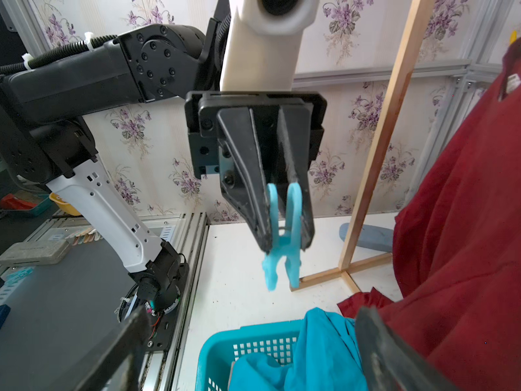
the blue pin along-axis distance ahead of gripper ... 2.8 centimetres
required lateral move for the blue pin ... right
